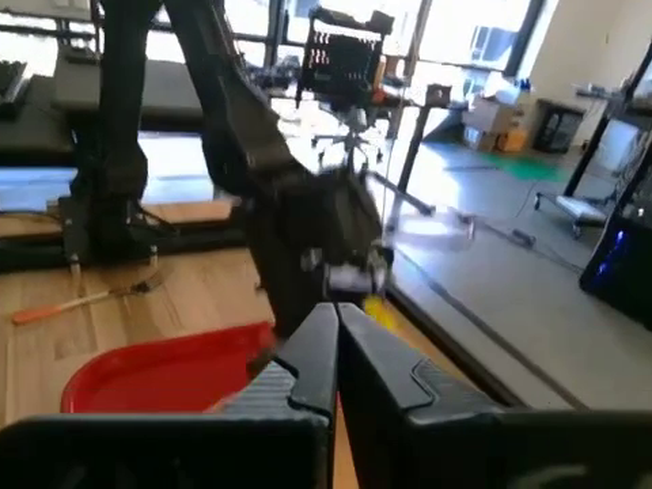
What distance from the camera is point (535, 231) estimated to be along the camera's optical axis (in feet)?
11.333

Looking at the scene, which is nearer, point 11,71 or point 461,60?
point 11,71

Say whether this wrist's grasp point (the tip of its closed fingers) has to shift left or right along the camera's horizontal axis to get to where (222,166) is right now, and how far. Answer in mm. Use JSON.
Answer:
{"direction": "left", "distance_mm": 98}

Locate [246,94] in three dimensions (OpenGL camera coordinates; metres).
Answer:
(-0.074, 0.138, -0.403)

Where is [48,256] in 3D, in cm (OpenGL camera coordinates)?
(-38.3, -1.6, -58.0)

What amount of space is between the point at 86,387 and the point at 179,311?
16.4 centimetres

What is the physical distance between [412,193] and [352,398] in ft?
12.015

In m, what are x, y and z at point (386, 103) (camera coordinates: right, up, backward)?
(0.361, 0.852, -2.705)

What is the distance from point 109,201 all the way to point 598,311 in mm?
2755

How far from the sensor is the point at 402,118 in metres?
4.076

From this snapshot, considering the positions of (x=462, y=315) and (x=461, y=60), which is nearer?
(x=462, y=315)

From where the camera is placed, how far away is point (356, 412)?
0.084 metres

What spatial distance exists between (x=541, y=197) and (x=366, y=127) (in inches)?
62.45

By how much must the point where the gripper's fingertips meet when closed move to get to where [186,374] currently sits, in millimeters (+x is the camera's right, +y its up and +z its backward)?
(-157, -124, -366)

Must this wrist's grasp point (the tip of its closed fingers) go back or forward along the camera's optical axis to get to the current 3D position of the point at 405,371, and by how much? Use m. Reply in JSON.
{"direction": "back", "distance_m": 0.039}

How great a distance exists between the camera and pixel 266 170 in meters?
0.388

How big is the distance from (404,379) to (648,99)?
3703 mm

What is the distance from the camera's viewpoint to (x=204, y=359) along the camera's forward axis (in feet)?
1.636

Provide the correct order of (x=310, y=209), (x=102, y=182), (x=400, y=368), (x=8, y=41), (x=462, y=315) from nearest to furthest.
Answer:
(x=400, y=368) < (x=310, y=209) < (x=102, y=182) < (x=462, y=315) < (x=8, y=41)

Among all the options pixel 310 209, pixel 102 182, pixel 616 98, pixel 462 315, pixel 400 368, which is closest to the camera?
pixel 400 368

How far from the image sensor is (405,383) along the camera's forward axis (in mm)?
67

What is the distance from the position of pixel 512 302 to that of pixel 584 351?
0.416m

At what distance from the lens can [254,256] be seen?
0.410 meters

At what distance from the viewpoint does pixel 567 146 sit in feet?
17.268

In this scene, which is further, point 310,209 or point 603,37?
point 603,37

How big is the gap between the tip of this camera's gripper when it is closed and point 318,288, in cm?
29.0

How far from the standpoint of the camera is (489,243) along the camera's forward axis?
3.133 metres
